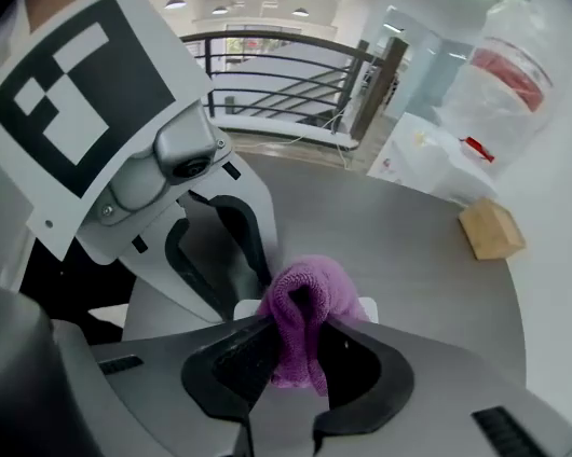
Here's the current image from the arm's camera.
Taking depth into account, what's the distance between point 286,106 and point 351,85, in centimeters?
125.4
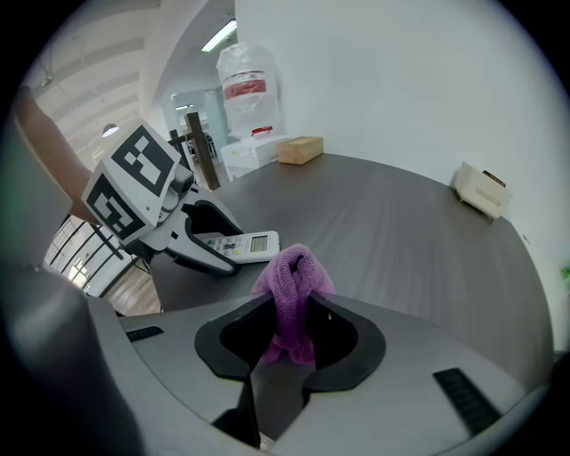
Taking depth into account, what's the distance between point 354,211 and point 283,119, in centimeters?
67.3
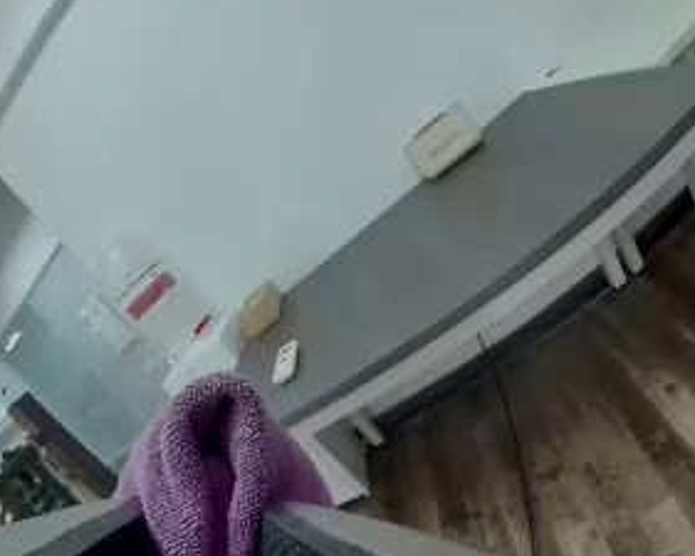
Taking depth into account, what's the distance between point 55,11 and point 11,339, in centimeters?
373.8
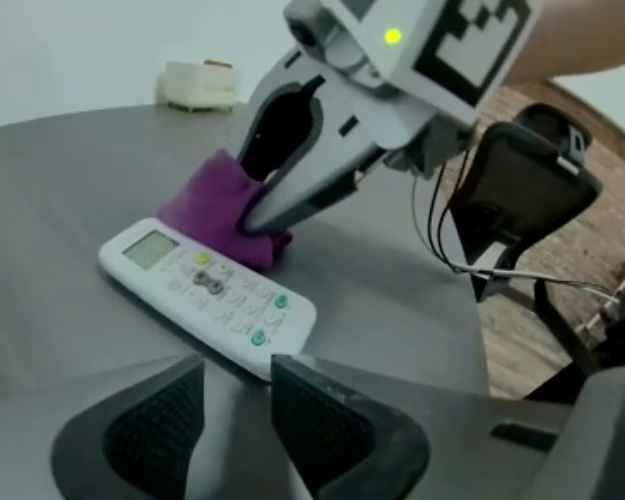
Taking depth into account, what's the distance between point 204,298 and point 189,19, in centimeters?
88.8
